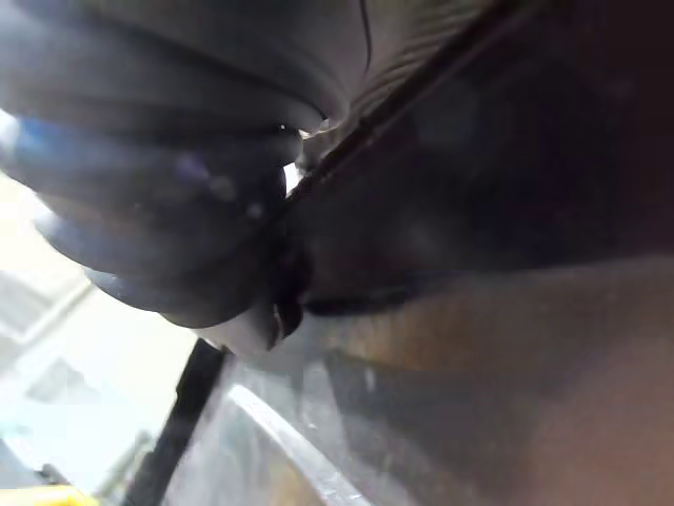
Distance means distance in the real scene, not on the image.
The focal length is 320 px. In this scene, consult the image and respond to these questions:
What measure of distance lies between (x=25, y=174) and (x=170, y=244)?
23mm

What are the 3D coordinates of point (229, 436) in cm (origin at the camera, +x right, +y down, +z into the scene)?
(-4.1, 7.0, 13.2)

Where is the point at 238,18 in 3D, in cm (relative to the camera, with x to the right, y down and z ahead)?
(-1.0, -2.9, 3.7)

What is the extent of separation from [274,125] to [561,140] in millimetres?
41

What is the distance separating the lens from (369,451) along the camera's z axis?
64mm

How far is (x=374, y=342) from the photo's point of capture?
6.8 centimetres

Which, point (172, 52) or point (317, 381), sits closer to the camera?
point (172, 52)

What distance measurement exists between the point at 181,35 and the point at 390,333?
0.055m

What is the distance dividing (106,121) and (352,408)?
0.229 ft

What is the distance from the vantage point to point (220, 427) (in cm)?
14.4

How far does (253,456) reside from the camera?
11.1 cm

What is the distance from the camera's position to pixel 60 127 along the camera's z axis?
0.110 feet

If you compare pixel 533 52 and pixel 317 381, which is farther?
pixel 317 381

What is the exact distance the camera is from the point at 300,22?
0.034 m

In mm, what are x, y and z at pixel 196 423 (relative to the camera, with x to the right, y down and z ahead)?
(-72, 84, 174)

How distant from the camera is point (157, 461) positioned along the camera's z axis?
0.172m

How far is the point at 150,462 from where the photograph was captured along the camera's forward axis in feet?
0.559

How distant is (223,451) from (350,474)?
0.080 m

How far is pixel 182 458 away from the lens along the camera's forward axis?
0.173 meters

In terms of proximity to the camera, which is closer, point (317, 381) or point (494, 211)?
point (494, 211)
